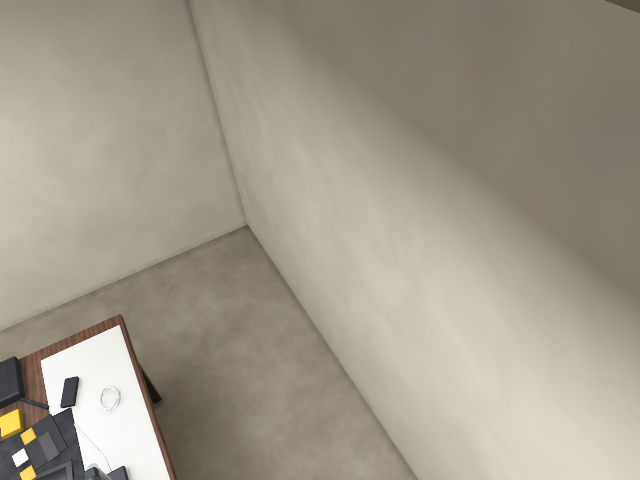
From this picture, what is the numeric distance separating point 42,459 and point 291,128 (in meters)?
1.683

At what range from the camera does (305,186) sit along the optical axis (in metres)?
2.291

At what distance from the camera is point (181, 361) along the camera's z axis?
3223mm

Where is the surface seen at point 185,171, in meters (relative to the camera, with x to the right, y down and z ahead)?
(-0.902, -0.460, 3.453)

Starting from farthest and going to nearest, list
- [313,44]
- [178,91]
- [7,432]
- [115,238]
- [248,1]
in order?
1. [115,238]
2. [178,91]
3. [7,432]
4. [248,1]
5. [313,44]

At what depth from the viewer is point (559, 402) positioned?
121.2 cm

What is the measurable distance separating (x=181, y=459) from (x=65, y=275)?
153.2cm

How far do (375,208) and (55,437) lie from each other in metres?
1.642

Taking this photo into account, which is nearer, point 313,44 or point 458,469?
point 313,44

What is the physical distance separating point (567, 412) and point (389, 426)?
161.9 cm

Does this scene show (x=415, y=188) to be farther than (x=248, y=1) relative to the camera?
No

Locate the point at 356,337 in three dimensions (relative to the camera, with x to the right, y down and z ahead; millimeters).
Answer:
(182, 485, 2561)

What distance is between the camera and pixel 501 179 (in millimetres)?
1068

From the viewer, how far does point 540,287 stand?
109.9cm

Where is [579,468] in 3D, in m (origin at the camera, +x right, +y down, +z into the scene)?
(0.631, 0.556, 1.251)

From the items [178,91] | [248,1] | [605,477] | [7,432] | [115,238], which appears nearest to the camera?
[605,477]

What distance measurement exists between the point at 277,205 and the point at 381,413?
1.264 m

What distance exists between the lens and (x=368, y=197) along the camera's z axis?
171.8 centimetres

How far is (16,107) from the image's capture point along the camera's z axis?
8.875 ft

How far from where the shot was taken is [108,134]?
9.965ft

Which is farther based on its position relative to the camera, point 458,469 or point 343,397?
point 343,397

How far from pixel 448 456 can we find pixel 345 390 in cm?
99.6

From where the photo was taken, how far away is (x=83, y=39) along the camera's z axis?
2.662m
